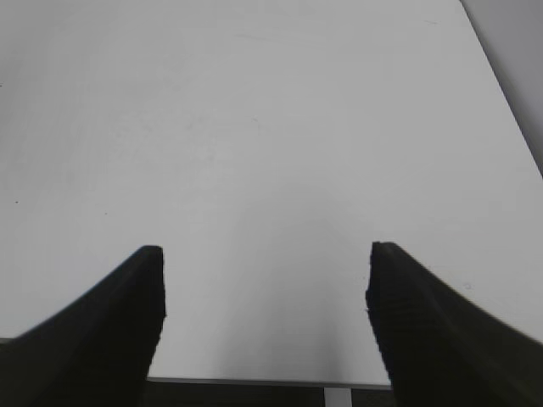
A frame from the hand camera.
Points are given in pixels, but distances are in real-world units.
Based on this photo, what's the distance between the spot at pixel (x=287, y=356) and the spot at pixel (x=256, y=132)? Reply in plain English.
Close to 0.240m.
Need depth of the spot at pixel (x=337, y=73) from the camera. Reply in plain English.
I'd estimate 0.533m.
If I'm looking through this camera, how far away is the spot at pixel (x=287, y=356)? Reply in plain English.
0.325m.
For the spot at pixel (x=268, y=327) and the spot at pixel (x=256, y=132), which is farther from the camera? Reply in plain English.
The spot at pixel (x=256, y=132) is further.
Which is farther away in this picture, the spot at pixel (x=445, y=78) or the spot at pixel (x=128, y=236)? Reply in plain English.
It's the spot at pixel (x=445, y=78).
